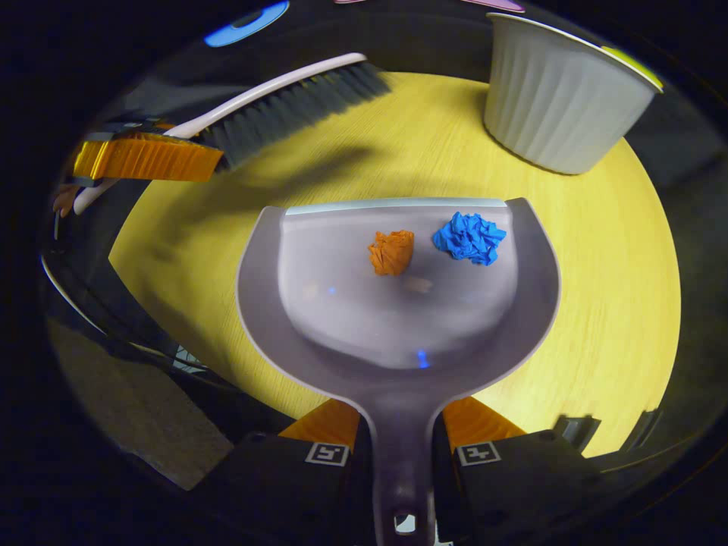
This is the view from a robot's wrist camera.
As the crow flies, the pale pink dustpan at 400,319 to the orange paper wad at 392,252 is 2.2 in.
The estimated depth of the pale pink dustpan at 400,319 from the camera is 6.5 in.
Measured from the camera, the blue paper wad at 470,236 is 6.3 in away.
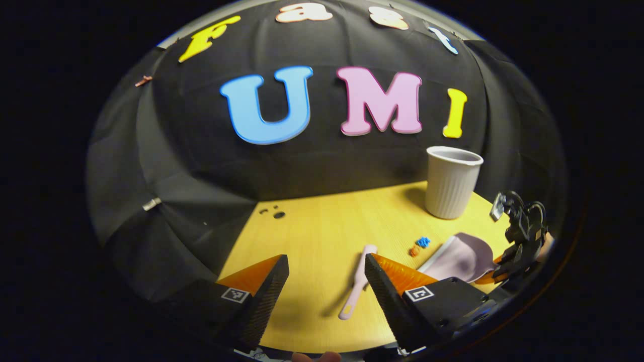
As the crow flies, the bin at 450,183 to the black cloth wall at 201,166 is 36.7 in.
The estimated depth of the bin at 450,183 from the camera is 15.5 in.
Measured from the camera, the point at 207,114 is 16.9 in away.
